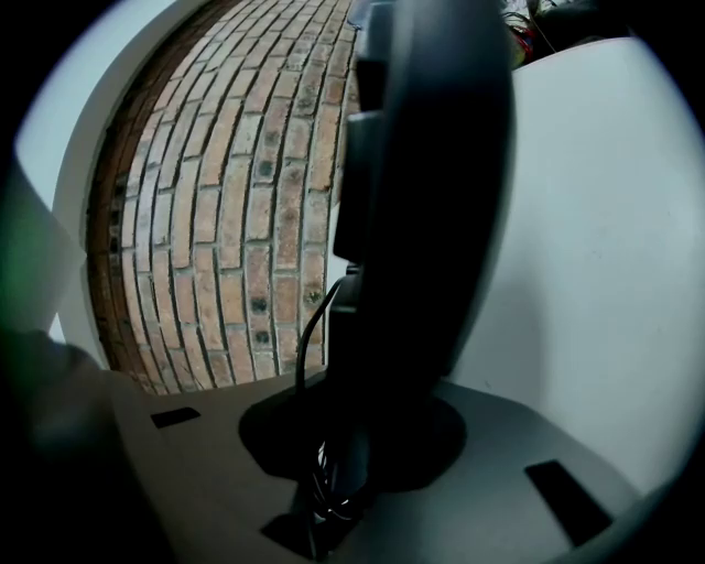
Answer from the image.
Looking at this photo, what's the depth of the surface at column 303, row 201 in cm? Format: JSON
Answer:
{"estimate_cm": 33.3}
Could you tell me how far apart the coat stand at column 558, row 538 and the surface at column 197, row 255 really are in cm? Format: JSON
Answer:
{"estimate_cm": null}
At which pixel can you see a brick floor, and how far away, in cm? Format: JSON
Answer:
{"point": [220, 165], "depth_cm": 25.9}
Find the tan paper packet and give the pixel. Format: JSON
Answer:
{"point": null}
